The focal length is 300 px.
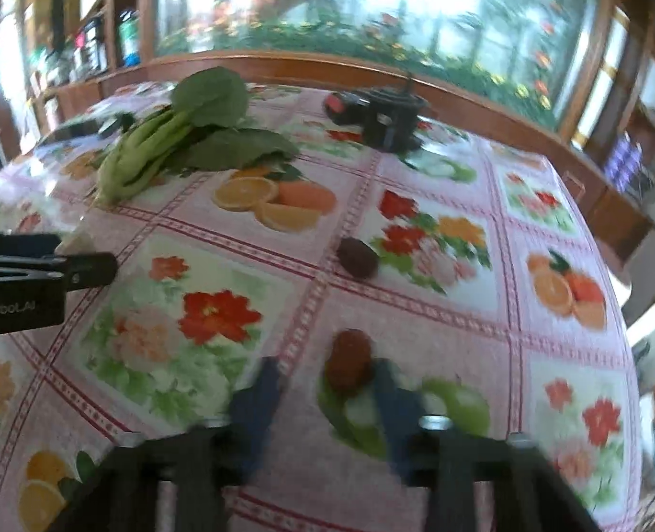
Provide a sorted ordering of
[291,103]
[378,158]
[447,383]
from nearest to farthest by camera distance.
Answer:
[447,383], [378,158], [291,103]

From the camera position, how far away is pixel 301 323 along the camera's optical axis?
143 mm

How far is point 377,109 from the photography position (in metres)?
0.263

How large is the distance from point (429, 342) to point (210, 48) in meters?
1.345

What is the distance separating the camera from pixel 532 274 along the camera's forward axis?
0.185m

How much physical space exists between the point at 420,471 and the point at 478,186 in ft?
0.901

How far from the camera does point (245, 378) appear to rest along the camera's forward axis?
0.120 meters

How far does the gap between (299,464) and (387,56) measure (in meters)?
1.150

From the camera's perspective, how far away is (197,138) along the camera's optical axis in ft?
0.789

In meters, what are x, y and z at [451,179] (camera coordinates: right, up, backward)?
(0.122, 0.087, -0.264)

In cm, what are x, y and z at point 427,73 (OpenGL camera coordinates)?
(35.9, 69.8, -85.2)

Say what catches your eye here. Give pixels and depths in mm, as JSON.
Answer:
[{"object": "small reddish-brown oval fruit", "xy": [348, 361], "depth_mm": 120}]

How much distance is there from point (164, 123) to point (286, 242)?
171 mm

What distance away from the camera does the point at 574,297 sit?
170 mm

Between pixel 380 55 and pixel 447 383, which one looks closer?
pixel 447 383

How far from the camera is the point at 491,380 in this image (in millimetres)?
130

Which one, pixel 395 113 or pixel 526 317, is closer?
pixel 526 317

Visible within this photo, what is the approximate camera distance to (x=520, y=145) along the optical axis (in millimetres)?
874
